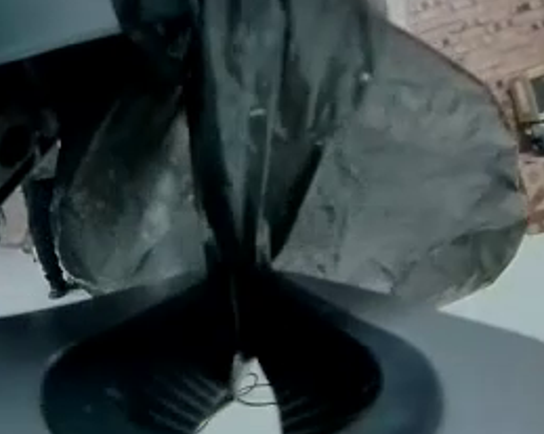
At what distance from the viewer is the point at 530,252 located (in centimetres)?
112.6

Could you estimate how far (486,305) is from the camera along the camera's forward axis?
0.953m

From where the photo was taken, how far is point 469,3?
4.479 feet

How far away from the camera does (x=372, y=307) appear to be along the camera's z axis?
8.9cm

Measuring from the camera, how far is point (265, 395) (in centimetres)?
86.1

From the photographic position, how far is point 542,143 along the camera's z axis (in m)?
1.258

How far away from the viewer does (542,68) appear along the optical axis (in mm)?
1078

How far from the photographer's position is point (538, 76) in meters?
1.098

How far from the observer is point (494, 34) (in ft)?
4.509
